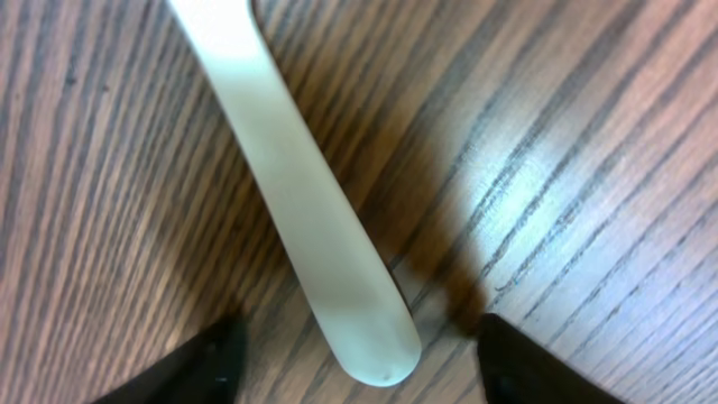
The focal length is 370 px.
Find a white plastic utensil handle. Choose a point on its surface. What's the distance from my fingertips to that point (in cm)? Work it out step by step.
Where the fingertips would meet: at (354, 334), depth ≈ 9.5 cm
White plastic utensil handle: at (303, 225), depth ≈ 8.3 cm
Forward = object depth − fingertip depth = 8.3 − 9.5 = -1.2 cm
Right of the fingertips ≈ -1.2 cm
Down from the fingertips ≈ -2.9 cm
Straight-line distance = √(forward² + right² + down²) = √((-1.2)² + (-1.2)² + (-2.9)²) = 3.4 cm
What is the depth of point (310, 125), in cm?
7.5
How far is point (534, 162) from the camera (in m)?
0.080
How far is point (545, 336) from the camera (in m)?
0.100
